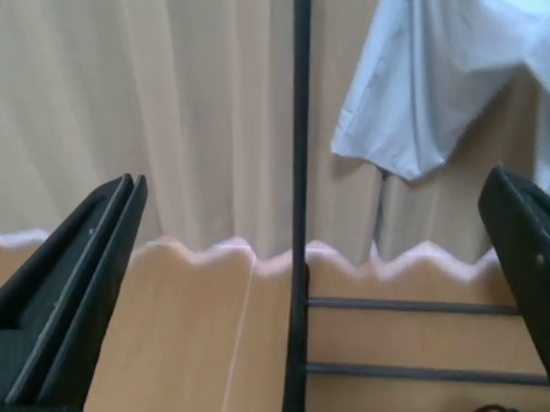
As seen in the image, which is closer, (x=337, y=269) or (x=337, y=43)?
(x=337, y=43)

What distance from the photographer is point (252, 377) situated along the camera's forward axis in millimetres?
892

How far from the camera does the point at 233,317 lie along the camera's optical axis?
100.1 cm

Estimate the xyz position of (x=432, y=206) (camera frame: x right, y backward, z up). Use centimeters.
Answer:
(35.2, -103.8, -0.1)

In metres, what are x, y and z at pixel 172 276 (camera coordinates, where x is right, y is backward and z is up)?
(-0.241, -1.100, -0.166)

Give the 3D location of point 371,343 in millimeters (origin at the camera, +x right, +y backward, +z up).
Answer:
(196, -943, -278)

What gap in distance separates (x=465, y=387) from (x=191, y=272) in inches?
24.86

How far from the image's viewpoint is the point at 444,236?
1.081 metres

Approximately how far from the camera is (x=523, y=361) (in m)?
0.896

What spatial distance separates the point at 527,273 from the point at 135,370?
906 mm

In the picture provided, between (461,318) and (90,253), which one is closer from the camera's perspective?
(90,253)

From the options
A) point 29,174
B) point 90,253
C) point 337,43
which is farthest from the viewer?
point 29,174

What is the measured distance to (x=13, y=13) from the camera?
84.1 cm

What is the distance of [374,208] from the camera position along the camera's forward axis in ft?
3.264

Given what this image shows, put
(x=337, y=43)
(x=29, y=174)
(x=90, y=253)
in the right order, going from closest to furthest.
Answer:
(x=90, y=253) < (x=337, y=43) < (x=29, y=174)

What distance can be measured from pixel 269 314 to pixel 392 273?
0.308 metres

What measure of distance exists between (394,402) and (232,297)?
402mm

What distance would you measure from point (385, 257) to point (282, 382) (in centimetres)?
38.5

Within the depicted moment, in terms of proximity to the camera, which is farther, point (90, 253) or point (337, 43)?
point (337, 43)

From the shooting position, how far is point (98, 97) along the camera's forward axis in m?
0.933

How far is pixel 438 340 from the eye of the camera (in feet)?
3.080

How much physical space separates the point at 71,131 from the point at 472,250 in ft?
3.019

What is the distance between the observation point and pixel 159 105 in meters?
0.930
